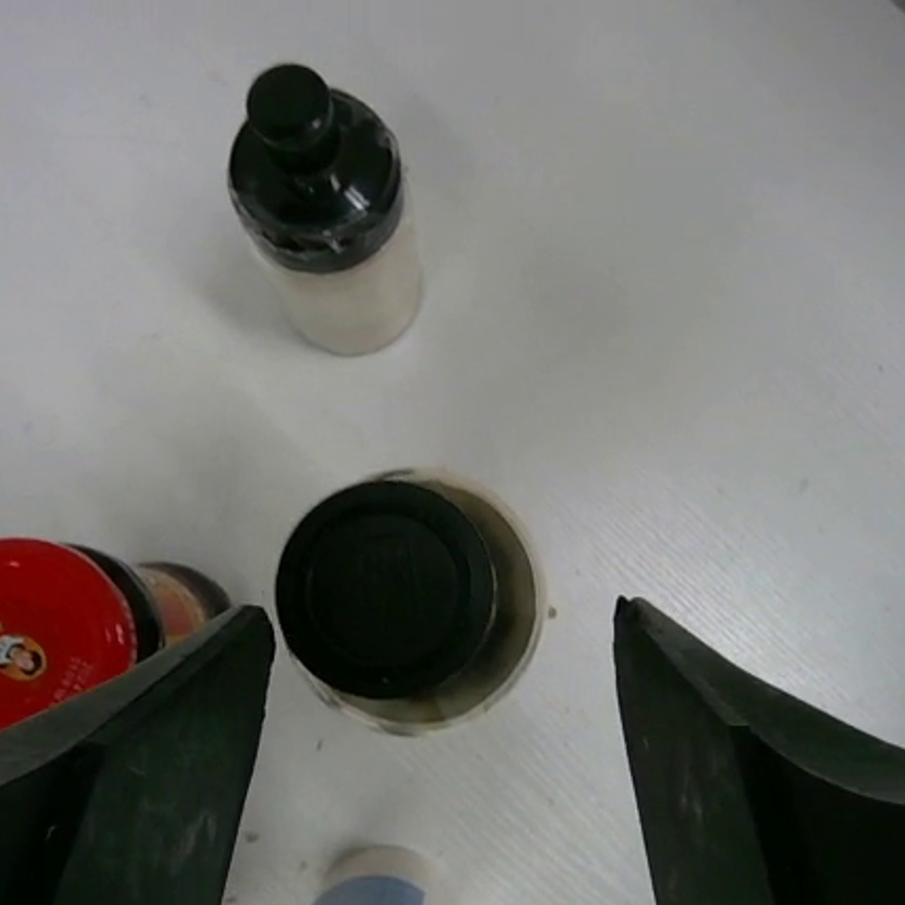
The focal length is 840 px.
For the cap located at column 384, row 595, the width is 3 centimeters.
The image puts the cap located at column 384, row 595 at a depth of 12 centimeters.
